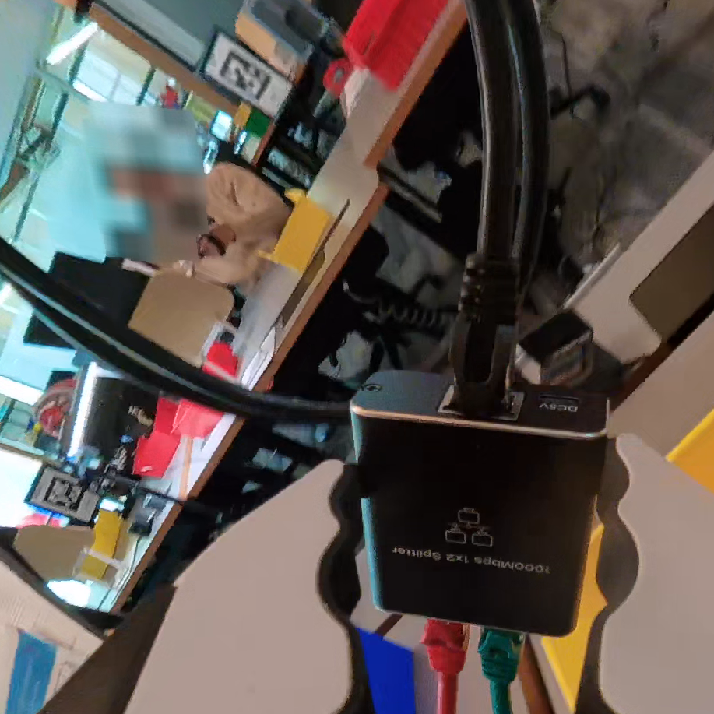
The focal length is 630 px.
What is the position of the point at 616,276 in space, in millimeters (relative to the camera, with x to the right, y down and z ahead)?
(298, -88, 711)

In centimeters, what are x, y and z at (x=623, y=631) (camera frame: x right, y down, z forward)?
(3.4, 3.5, 7.1)

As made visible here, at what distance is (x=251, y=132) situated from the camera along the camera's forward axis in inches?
161.40

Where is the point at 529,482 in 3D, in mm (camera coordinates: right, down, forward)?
(35, 25, 121)

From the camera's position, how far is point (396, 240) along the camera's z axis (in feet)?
11.728

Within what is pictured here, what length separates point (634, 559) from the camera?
0.085m

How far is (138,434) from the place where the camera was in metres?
2.981

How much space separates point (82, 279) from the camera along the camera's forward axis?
179.6cm

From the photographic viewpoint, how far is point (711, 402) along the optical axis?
1.667 feet

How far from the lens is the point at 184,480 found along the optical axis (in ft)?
7.527

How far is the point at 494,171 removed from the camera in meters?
0.111

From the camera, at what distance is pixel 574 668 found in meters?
0.392
